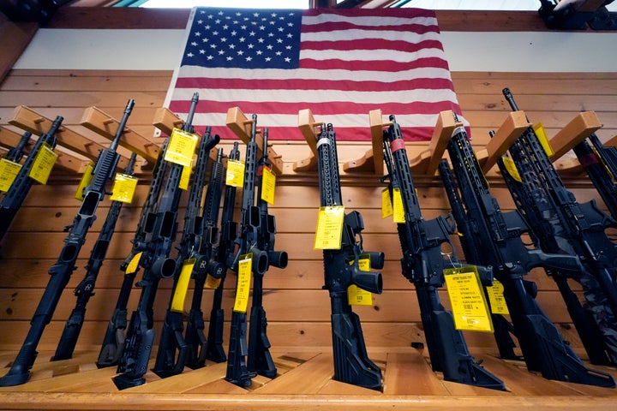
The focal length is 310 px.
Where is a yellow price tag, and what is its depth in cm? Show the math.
Location: (468, 299)
Opposite edges: (457, 268), (478, 330)
Size in pixels = √((478 - 457)² + (330 - 268)²) = 65 px
Actual size ≈ 13.8 cm
Distance from the camera = focal length · actual size / size in pixels = 310 · 13.8 / 65 = 65.8 cm
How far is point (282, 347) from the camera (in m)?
1.00
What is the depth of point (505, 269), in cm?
81.9
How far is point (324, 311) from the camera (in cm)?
103.9
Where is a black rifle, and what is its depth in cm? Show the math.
Location: (152, 275)
Opposite edges: (123, 388), (195, 92)
Size in pixels = √((195 - 123)² + (388 - 92)²) = 305 px
Actual size ≈ 77.0 cm
Distance from the camera = focal length · actual size / size in pixels = 310 · 77.0 / 305 = 78.3 cm
